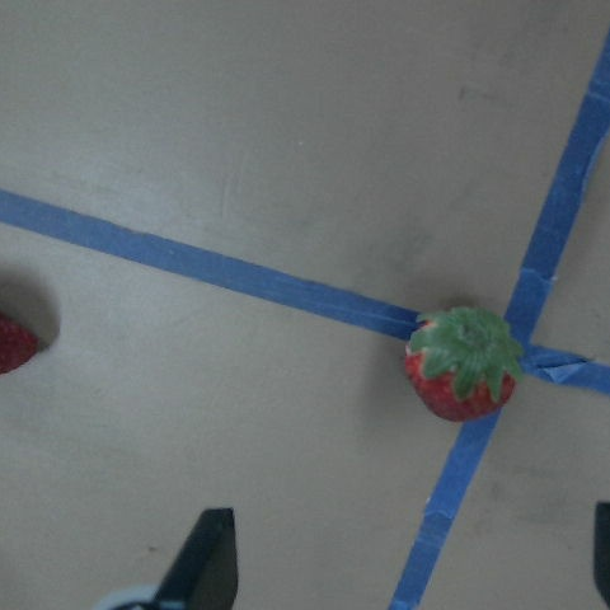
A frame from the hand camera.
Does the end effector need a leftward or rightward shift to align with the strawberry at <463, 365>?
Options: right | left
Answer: right
